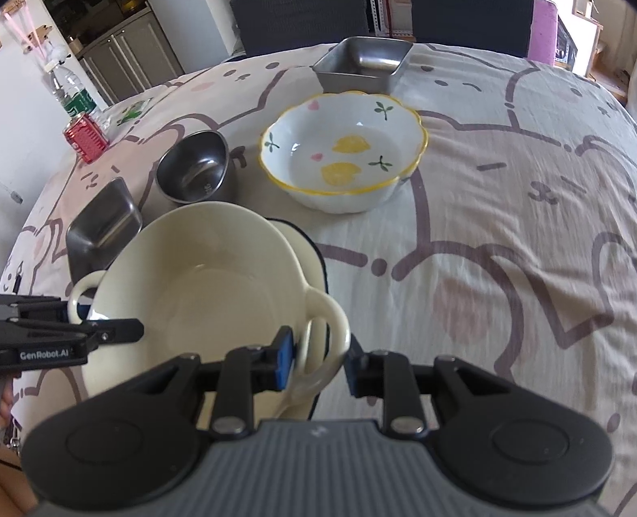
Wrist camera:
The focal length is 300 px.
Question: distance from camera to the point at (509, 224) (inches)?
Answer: 8.8

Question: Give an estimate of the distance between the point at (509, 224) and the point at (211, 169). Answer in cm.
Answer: 30.4

